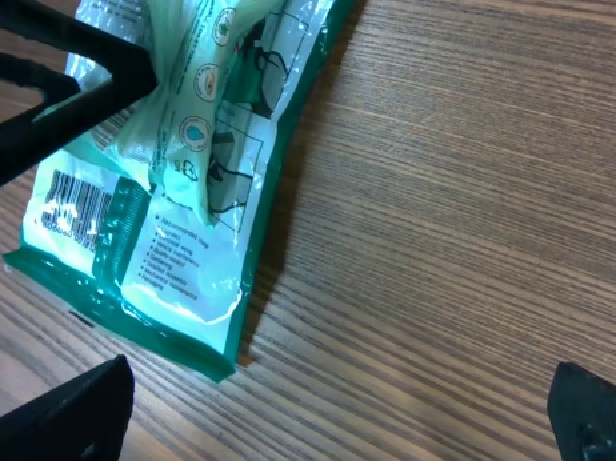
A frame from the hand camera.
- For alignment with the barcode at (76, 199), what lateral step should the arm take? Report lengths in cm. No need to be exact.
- 13 cm left.
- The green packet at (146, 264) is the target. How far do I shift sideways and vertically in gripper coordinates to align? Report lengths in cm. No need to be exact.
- 9 cm left, then 3 cm down.
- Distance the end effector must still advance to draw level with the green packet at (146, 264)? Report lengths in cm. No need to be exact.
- 10 cm.
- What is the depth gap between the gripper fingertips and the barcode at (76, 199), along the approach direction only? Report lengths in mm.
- 124 mm.
